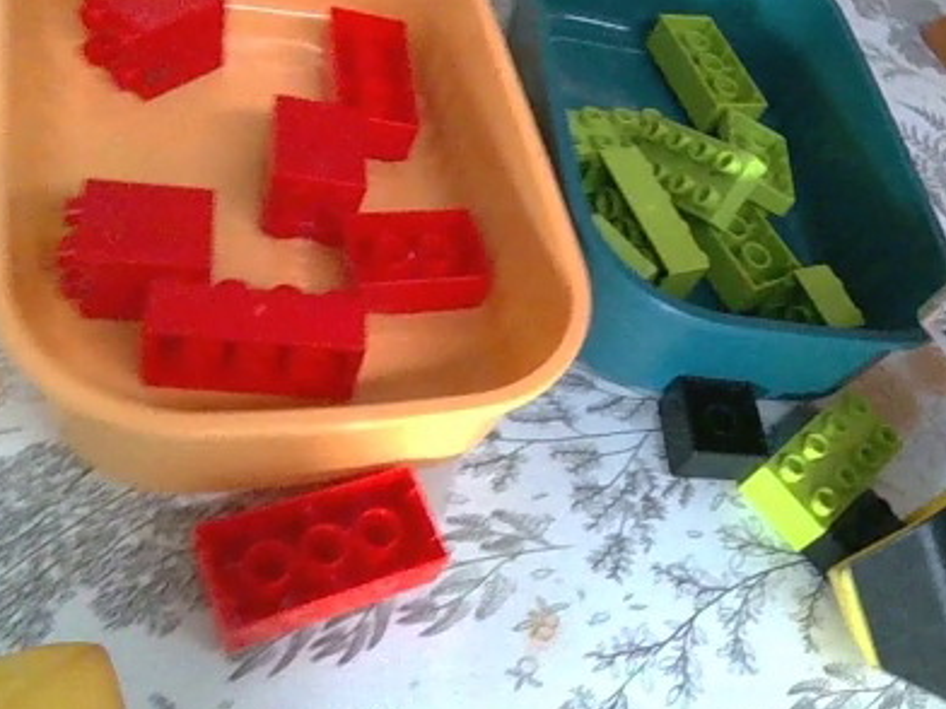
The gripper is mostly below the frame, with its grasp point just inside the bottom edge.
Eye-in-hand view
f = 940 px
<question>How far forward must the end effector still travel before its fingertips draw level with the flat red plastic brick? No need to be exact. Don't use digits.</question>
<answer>One hundred forty millimetres</answer>
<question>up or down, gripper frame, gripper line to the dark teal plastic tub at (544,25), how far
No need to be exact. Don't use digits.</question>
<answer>Up by twenty-three millimetres</answer>
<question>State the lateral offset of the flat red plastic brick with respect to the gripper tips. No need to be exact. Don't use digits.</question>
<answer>Left by seventy-two millimetres</answer>
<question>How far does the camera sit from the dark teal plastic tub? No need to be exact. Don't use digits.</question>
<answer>Three hundred fifty-nine millimetres</answer>
